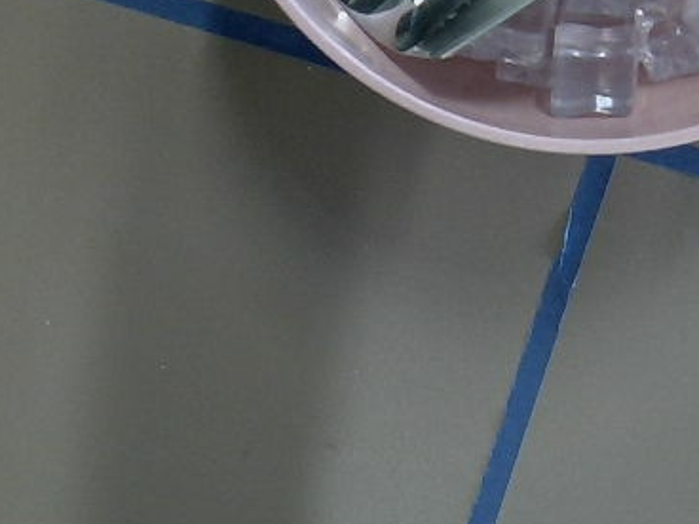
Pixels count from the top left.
The camera sees pixel [173, 321] at a depth of 334 mm.
The camera sees pixel [276, 65] at a depth of 321 mm.
The camera sees pixel [475, 25] at a depth of 247 mm.
The camera sees pixel [128, 511] at a depth of 343 mm.
